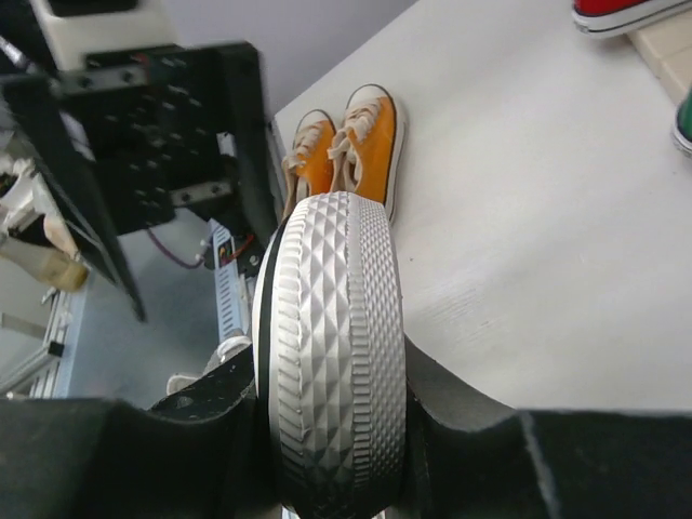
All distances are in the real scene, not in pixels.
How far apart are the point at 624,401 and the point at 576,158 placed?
22.9 centimetres

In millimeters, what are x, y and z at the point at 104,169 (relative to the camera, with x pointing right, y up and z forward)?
(-135, 52, 235)

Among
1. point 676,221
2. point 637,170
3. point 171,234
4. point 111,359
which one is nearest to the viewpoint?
point 676,221

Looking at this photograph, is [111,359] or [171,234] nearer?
[111,359]

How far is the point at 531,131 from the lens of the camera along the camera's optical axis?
45.1cm

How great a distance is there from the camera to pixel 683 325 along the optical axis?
29.8cm

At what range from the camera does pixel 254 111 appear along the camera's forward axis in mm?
238

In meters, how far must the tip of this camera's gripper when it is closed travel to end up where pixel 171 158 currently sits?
0.169

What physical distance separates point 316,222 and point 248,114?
0.560 feet

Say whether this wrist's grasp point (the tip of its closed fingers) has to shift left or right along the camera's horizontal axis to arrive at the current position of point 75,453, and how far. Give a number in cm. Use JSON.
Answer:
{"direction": "left", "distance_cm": 1.7}

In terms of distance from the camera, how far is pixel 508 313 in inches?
14.61

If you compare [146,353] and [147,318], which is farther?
[147,318]

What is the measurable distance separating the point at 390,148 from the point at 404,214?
0.091 metres

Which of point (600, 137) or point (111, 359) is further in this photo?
point (111, 359)

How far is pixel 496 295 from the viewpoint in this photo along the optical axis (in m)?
0.384

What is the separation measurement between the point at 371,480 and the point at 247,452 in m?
0.025

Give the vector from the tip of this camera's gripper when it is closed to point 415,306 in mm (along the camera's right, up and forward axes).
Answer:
(74, -24, 278)

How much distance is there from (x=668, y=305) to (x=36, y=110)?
41.0 centimetres

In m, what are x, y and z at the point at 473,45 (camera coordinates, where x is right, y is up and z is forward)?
(0.173, 0.295, 0.572)

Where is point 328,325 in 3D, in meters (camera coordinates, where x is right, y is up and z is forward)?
(-0.003, -0.011, 0.076)

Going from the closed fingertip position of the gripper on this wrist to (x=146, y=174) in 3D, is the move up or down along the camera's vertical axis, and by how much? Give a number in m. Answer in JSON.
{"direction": "up", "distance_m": 0.072}

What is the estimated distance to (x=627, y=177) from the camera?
0.370 metres

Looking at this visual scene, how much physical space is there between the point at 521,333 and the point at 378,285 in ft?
1.028

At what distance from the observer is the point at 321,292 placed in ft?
0.260

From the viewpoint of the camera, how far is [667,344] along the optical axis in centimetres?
29.8

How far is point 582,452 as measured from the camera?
0.104 ft

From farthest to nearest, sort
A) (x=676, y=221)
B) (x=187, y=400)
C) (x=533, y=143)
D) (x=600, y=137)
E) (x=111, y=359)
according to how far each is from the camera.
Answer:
(x=111, y=359), (x=533, y=143), (x=600, y=137), (x=676, y=221), (x=187, y=400)
